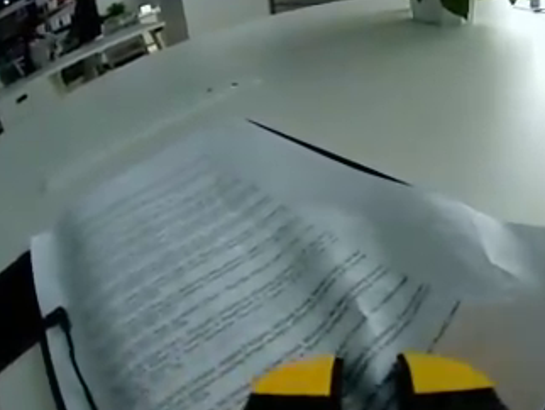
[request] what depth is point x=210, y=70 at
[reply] ~53.9 cm.
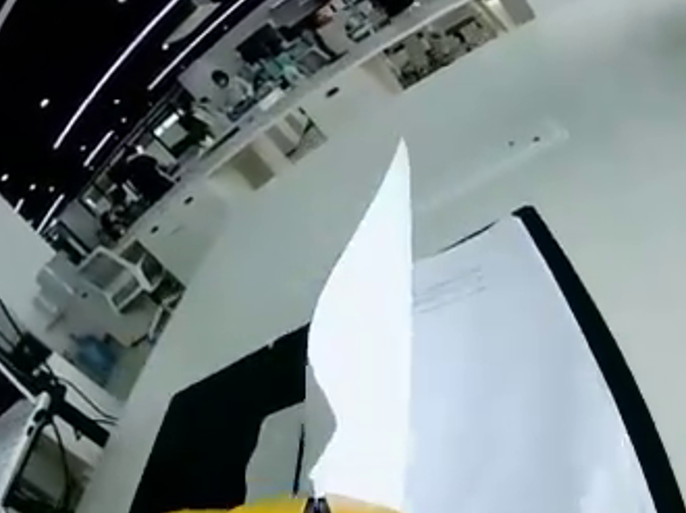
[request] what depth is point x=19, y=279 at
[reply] ~356.5 cm.
